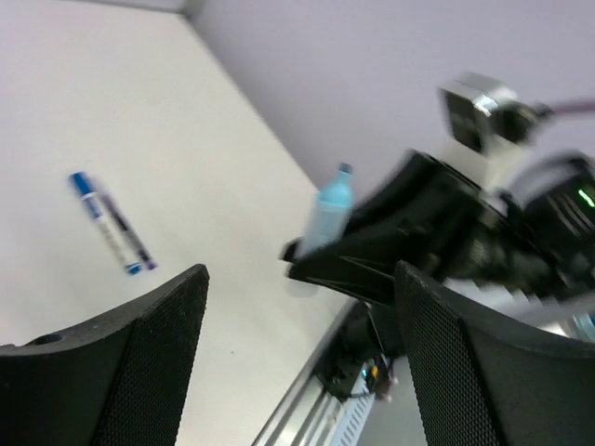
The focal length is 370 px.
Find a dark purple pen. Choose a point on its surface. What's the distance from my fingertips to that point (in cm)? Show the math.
Where the fingertips would meet: at (298, 270), depth ≈ 14.9 cm
Dark purple pen: at (125, 227), depth ≈ 45.1 cm
Ahead = object depth − fingertip depth = 45.1 − 14.9 = 30.2 cm
Right of the fingertips ≈ -21.9 cm
Down from the fingertips ≈ -1.6 cm
Straight-line distance = √(ahead² + right² + down²) = √(30.2² + (-21.9)² + (-1.6)²) = 37.3 cm
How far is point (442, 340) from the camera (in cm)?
9.5
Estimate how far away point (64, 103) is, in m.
0.488
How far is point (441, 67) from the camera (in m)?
0.671
